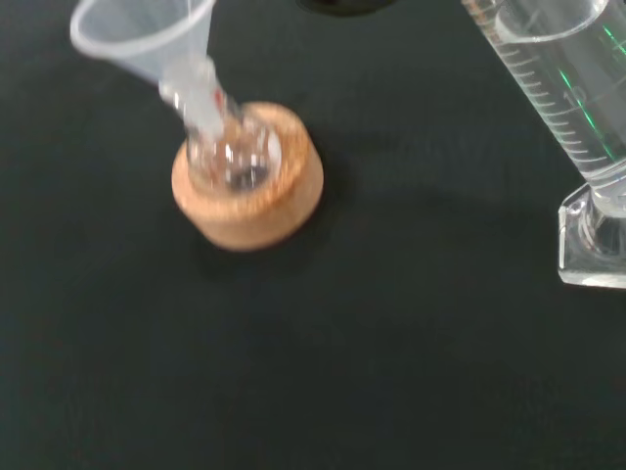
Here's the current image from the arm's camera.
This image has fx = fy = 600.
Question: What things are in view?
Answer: A plastic funnel, a small glass flask, a round cork-coloured stand, a graduated cylinder and part of a dark object at the top edge are in view.

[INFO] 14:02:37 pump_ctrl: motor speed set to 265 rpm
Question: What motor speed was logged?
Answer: The logged motor speed was 265 rpm.

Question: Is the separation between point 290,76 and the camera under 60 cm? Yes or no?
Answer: Yes

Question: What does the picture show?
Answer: It shows some lab glassware on a dark surface, with a funnel resting in a small flask.

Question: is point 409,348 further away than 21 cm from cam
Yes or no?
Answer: Yes

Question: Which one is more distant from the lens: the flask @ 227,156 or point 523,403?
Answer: flask @ 227,156

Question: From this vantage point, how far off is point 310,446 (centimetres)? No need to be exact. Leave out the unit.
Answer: 26

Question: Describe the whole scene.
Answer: A small glass flask with a translucent funnel in its neck sits in a round, cork-coloured stand on a dark surface. A clear graduated cylinder with a faceted base stands at the right, partly cut off by the edge of the photo. The image is a little blurry, and much of the surface is empty.

